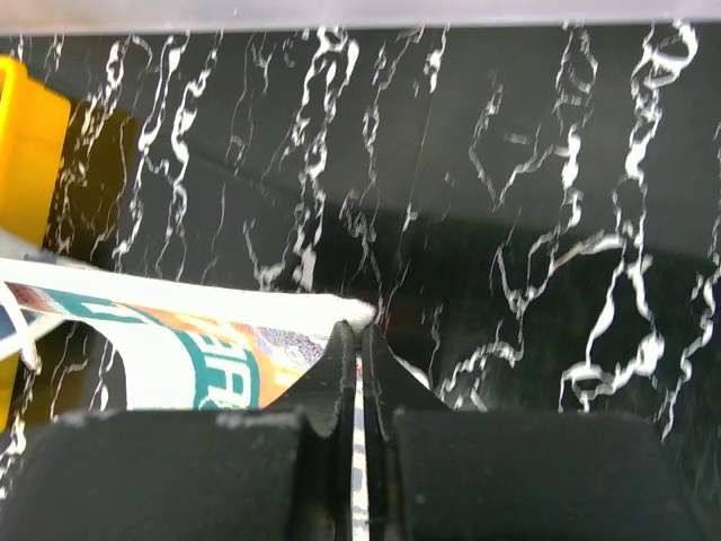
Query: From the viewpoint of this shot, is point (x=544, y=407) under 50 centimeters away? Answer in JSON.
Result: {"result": true}
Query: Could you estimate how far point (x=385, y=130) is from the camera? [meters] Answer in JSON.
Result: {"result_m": 0.306}
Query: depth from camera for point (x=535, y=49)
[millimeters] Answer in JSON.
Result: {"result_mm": 271}
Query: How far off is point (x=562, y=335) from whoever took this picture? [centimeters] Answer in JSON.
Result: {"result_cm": 25.5}
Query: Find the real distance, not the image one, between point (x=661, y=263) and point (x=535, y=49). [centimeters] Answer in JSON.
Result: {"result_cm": 14.8}
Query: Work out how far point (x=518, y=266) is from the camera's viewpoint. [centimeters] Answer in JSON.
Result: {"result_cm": 26.7}
